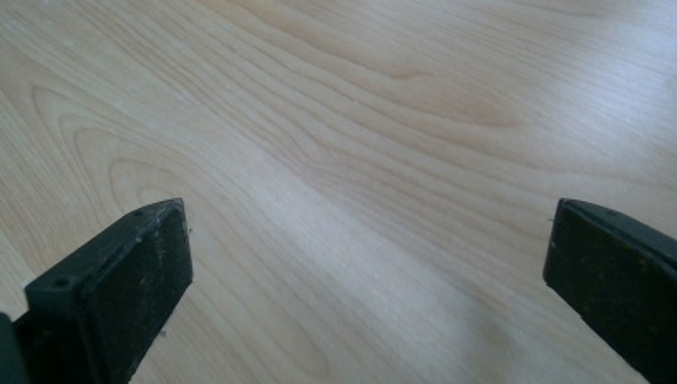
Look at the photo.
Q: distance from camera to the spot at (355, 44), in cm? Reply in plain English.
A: I'd estimate 19.1 cm.
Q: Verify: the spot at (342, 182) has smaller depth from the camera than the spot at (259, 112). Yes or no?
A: yes
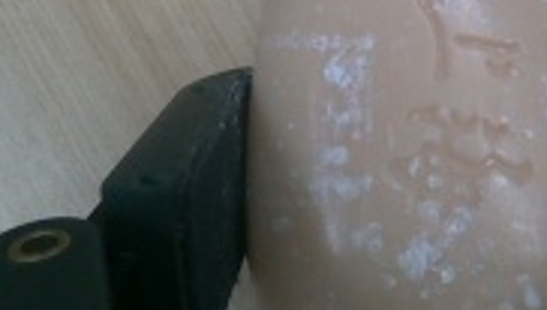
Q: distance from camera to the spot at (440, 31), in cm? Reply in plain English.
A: I'd estimate 7.5 cm.
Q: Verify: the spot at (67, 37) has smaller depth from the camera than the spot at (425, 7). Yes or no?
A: no
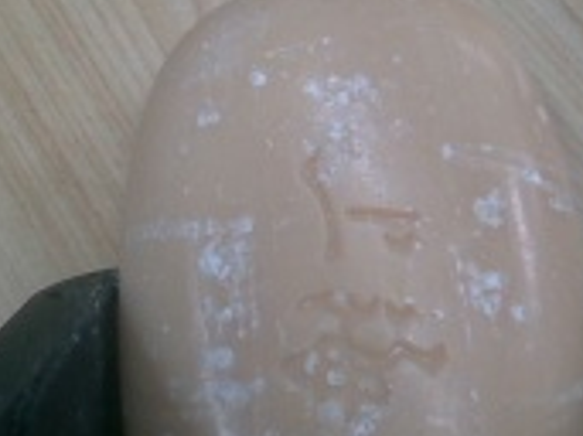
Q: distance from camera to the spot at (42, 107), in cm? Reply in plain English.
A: I'd estimate 12.2 cm.
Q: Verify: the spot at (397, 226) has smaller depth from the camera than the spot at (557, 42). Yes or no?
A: yes
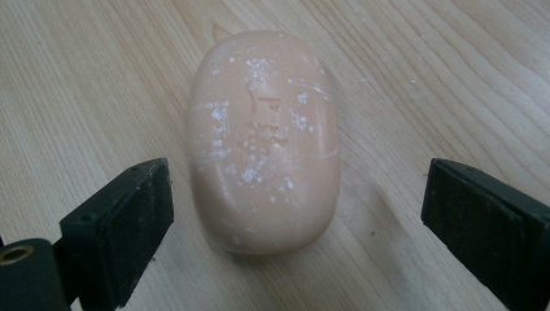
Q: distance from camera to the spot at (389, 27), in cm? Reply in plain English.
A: I'd estimate 14.2 cm.
